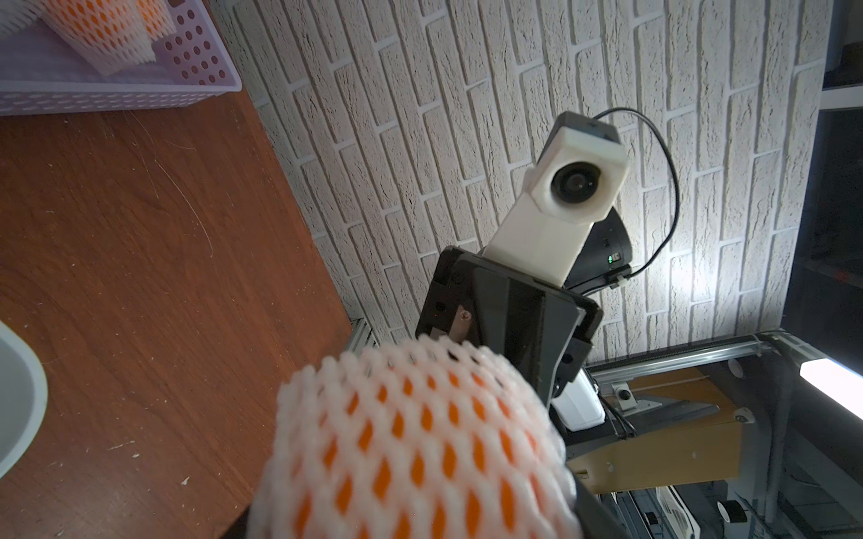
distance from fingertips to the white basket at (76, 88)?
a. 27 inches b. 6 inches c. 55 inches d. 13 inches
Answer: d. 13 inches
